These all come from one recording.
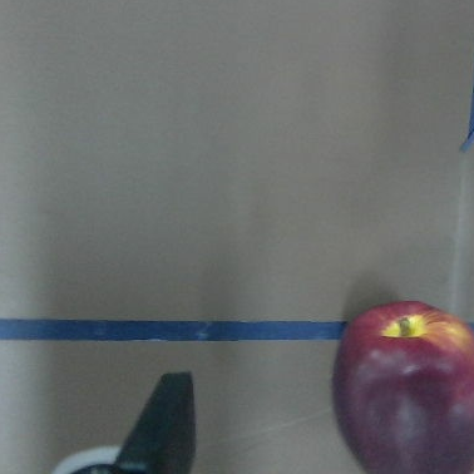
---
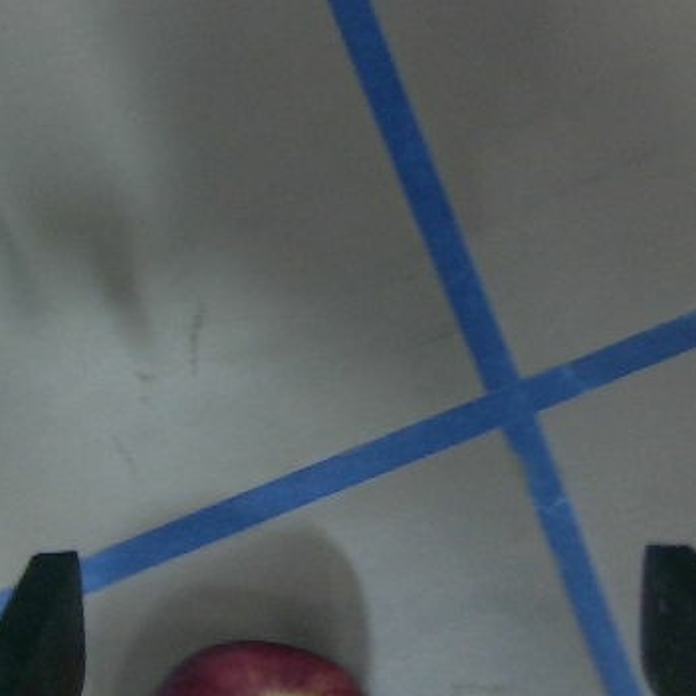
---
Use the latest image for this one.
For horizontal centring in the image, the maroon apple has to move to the right.
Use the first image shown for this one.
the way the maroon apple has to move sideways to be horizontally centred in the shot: left.
